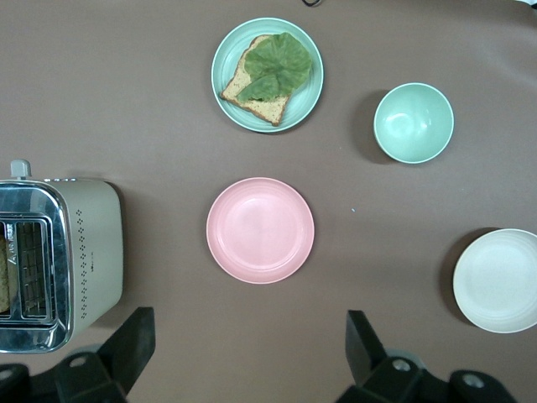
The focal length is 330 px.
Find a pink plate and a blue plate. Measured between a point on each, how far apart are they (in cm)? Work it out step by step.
Pink plate: pixel (260, 222), depth: about 62.0 cm
Blue plate: pixel (304, 98), depth: about 58.9 cm
Gap in the image plane: about 23.9 cm
Depth gap = 62.0 - 58.9 = 3.1 cm
Total distance = sqrt(gap in the image plane^2 + depth gap^2) = sqrt(23.9^2 + 3.1^2) = 24.1 cm
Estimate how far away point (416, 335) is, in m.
0.631
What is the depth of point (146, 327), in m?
0.143
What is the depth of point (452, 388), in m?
0.097
